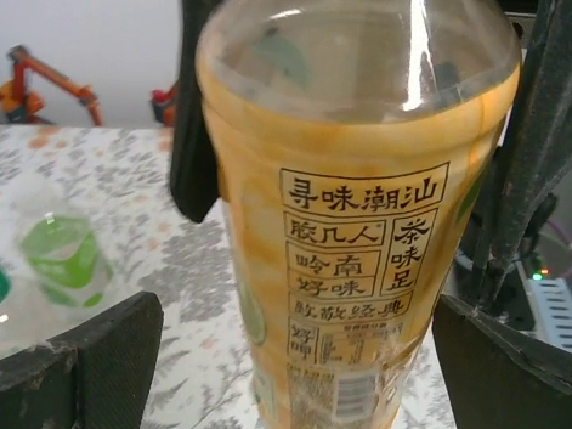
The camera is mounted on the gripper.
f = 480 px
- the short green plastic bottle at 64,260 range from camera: 0.424 m
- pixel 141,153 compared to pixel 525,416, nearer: pixel 525,416
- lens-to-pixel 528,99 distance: 0.082 m
